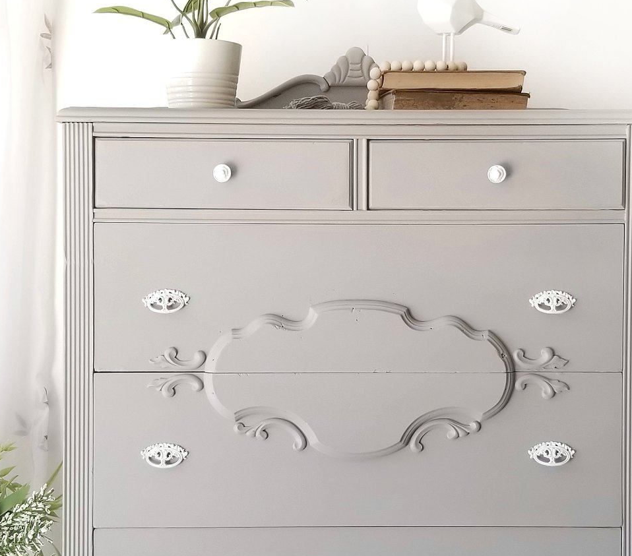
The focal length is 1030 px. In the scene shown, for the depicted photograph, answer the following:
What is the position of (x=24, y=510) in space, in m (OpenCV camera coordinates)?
(-0.54, 0.43, 1.91)

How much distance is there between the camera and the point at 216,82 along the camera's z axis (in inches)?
79.5

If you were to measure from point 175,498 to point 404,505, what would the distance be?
396 mm

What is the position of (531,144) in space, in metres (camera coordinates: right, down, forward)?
(0.37, -0.23, 1.79)

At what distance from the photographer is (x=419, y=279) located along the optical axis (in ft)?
5.86

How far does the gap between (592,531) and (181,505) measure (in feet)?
2.36

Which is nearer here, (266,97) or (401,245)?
(401,245)

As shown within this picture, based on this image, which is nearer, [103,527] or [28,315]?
[103,527]

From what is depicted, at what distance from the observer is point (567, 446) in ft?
5.81

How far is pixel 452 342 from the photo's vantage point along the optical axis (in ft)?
5.82

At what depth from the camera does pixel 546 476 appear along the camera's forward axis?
5.82 ft

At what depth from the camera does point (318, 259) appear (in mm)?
1788

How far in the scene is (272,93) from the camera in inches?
87.5

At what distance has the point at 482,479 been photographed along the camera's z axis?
177cm

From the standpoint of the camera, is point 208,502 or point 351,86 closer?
point 208,502

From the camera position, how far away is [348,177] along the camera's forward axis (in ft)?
5.88

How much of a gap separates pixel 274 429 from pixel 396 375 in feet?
0.76

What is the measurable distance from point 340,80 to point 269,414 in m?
0.80

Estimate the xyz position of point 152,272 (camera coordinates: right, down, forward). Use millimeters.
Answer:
(-280, -8, 1790)

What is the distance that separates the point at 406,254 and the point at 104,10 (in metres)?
0.76

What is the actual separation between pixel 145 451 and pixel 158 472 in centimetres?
4
